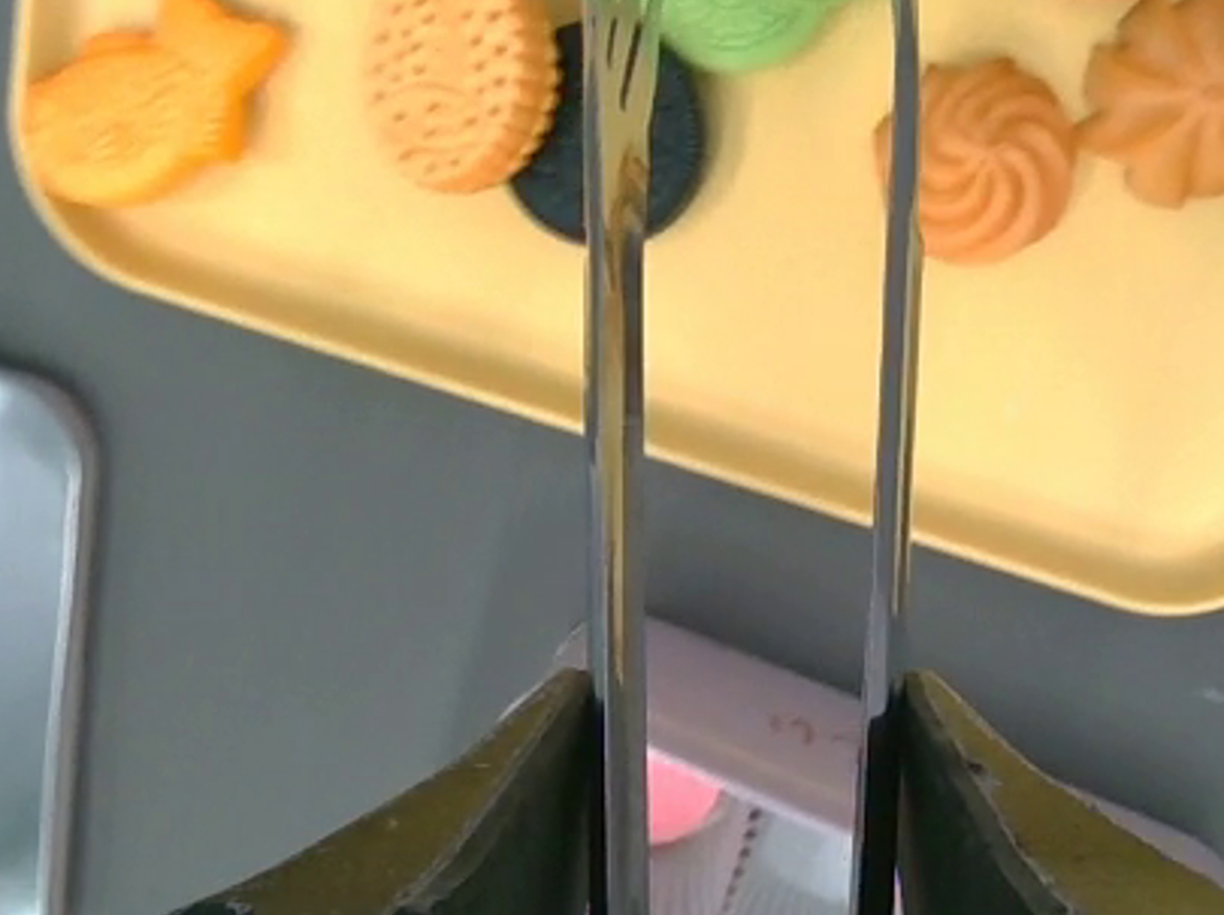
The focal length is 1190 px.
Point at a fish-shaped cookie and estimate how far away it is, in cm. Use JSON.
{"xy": [140, 113], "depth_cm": 25.6}
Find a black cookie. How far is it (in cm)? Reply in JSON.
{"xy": [548, 188], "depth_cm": 25.4}
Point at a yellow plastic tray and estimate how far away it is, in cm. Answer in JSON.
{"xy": [1152, 394], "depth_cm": 26.3}
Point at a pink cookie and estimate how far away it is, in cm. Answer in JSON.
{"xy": [684, 807], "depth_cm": 29.5}
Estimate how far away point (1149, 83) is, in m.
0.24
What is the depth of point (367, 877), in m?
0.08
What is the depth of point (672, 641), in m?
0.29
